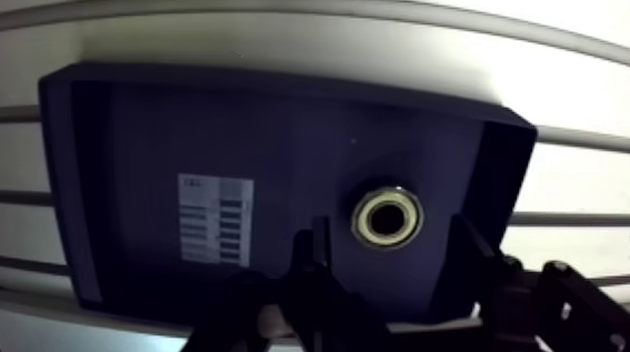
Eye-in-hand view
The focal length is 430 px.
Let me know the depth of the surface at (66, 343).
~23.5 cm
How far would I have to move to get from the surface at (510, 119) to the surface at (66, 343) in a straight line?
~29.4 cm
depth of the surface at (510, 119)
~16.8 cm
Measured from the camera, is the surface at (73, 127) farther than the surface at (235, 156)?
No
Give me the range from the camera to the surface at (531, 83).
~18.4 cm
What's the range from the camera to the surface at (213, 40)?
~17.4 cm
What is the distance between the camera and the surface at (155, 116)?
~18.1 cm
